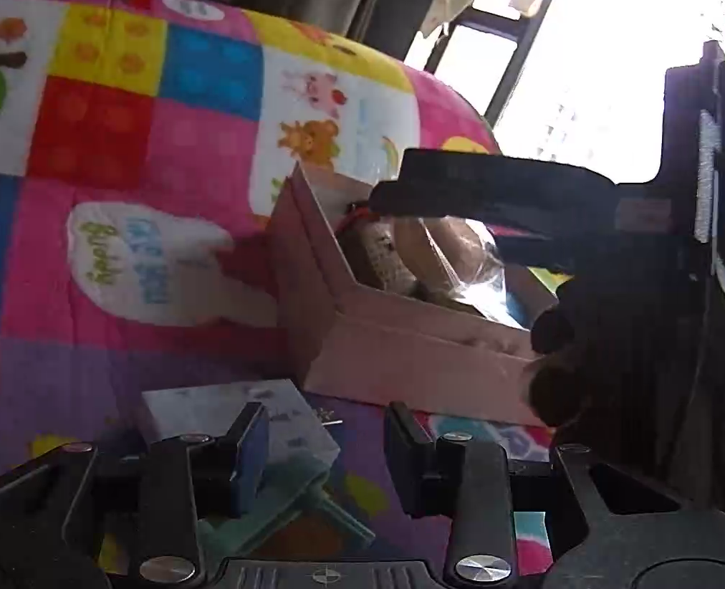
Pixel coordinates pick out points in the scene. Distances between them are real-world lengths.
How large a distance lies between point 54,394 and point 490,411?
250 mm

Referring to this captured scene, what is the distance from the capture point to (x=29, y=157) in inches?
13.72

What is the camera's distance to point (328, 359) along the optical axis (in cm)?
27.4

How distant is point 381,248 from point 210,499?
256 mm

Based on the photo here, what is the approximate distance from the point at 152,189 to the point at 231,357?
210mm

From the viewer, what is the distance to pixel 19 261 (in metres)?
0.261

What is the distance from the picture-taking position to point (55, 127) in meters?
0.362

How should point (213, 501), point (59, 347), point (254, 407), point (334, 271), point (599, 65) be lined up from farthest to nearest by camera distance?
point (599, 65)
point (334, 271)
point (59, 347)
point (254, 407)
point (213, 501)

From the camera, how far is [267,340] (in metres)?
0.308

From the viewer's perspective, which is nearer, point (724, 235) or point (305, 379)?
point (724, 235)

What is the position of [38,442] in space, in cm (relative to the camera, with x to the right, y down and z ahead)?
(-12.5, 5.8, 17.5)

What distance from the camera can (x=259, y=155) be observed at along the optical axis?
0.477m

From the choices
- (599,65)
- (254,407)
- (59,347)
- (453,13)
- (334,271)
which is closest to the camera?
(254,407)

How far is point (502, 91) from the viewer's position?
8.882 feet

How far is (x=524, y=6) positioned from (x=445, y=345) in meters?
2.787

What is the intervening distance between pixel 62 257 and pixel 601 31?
273.9cm

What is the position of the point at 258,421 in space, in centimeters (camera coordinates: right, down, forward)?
(-2.4, 3.0, 12.1)

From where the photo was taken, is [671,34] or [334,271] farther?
[671,34]

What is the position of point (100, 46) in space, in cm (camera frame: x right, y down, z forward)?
(-22.2, -21.3, 38.6)

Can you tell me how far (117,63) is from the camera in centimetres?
39.4

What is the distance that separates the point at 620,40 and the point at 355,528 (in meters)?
2.705

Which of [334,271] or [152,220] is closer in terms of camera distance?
[334,271]

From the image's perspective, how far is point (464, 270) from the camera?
1.063ft
